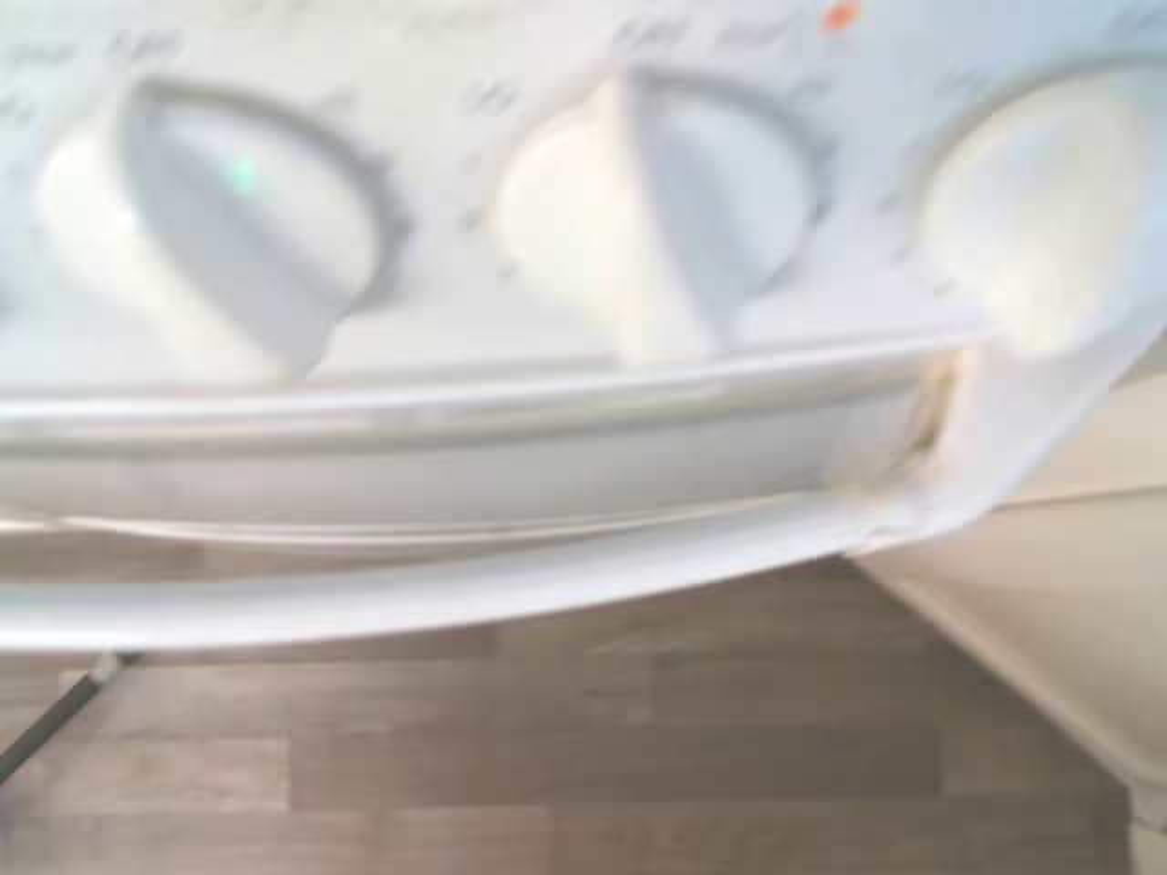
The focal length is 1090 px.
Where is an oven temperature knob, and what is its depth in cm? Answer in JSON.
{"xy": [659, 201], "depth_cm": 15.4}
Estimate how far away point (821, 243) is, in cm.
18.9
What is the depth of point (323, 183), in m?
0.161
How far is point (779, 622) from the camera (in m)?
1.025
